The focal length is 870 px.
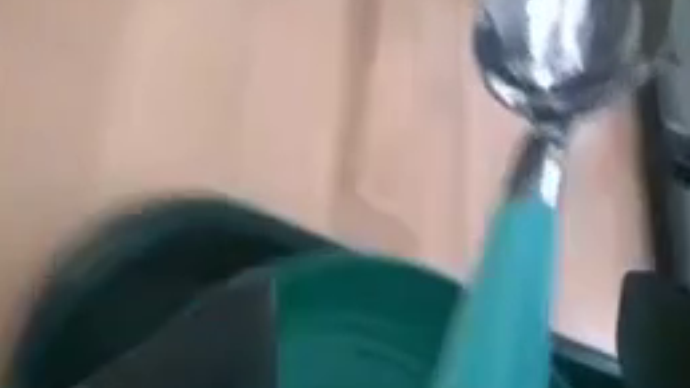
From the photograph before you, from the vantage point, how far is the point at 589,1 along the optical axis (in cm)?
16.8

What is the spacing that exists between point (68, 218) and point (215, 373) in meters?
0.179

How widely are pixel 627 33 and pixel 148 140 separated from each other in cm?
16.4

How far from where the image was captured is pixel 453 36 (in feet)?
1.369

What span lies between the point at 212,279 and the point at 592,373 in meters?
0.214

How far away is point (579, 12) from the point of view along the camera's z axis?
0.167m

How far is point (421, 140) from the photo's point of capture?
0.377 m

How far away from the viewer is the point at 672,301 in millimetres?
94

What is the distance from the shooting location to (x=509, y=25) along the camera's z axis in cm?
16.8

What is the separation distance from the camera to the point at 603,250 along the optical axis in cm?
45.9

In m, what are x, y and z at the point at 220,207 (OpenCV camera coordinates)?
(-0.037, 0.004, 0.263)

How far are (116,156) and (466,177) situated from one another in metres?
0.177

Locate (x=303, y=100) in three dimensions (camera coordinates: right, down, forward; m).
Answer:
(-0.016, -0.036, 0.333)

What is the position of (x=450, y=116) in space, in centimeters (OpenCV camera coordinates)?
(4.9, -3.6, 39.7)

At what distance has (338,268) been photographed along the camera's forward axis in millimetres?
272

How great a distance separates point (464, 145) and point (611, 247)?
0.406ft

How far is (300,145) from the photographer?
325 millimetres
